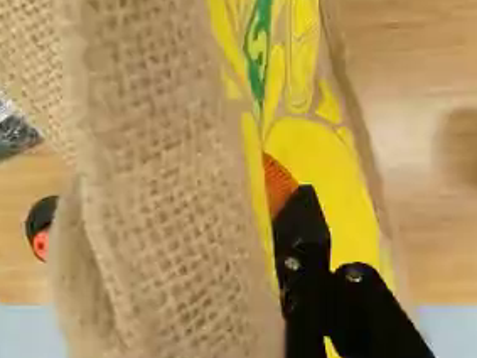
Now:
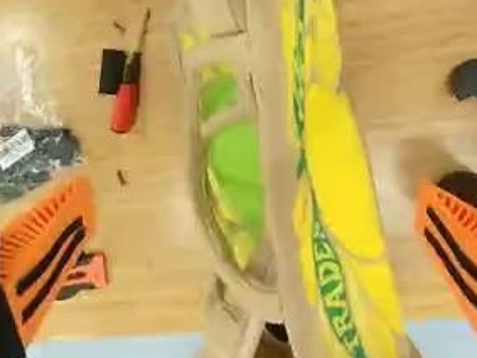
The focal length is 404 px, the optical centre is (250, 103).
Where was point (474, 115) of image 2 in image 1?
out of view
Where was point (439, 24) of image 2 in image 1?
out of view
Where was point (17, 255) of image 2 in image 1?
moved
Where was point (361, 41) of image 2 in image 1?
out of view
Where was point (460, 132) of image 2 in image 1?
out of view
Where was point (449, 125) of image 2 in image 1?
out of view
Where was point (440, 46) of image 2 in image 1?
out of view
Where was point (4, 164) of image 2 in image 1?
out of view
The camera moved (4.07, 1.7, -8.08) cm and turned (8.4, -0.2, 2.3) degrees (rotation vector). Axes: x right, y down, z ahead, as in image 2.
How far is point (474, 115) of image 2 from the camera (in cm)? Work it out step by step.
Same point in image 1: out of view, so can't triangulate
Depth ~ 49.3 cm
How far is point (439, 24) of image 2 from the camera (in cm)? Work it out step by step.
Same point in image 1: out of view, so can't triangulate
Depth ~ 49.8 cm
